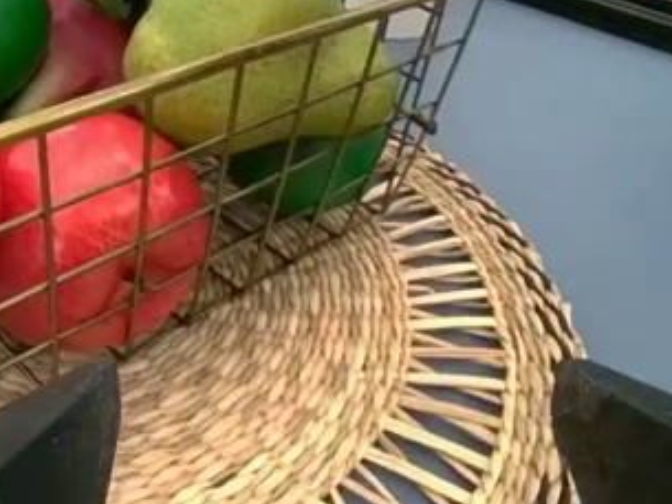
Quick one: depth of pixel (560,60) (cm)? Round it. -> 50 centimeters
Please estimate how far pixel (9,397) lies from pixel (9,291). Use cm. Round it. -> 5 centimeters
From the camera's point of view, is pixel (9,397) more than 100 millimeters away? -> Yep
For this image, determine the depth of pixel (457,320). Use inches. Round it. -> 11 inches
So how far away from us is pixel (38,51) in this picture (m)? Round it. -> 0.24 meters
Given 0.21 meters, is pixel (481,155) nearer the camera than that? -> Nope
